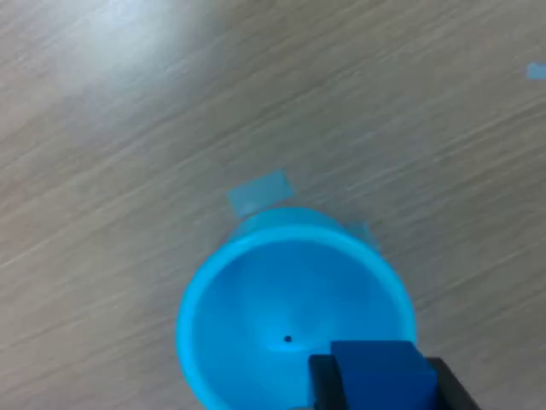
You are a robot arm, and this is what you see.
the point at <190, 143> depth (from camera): 28 centimeters
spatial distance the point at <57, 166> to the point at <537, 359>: 29 centimeters
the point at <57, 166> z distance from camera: 28 centimeters
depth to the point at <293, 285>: 28 centimeters
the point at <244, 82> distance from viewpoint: 27 centimeters
